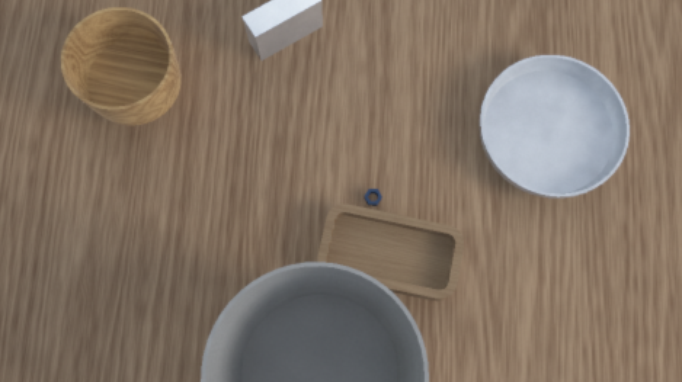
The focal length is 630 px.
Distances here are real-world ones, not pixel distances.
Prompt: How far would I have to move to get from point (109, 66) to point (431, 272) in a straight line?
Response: 32.4 cm.

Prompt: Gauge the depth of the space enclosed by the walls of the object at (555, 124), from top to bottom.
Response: 1.6 cm.

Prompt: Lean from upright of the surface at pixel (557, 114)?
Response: 90°.

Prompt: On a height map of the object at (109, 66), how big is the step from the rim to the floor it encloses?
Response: 4.0 cm.

